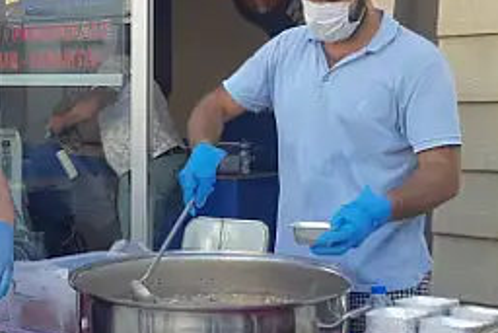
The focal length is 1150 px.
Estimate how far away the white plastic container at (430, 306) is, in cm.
216.8
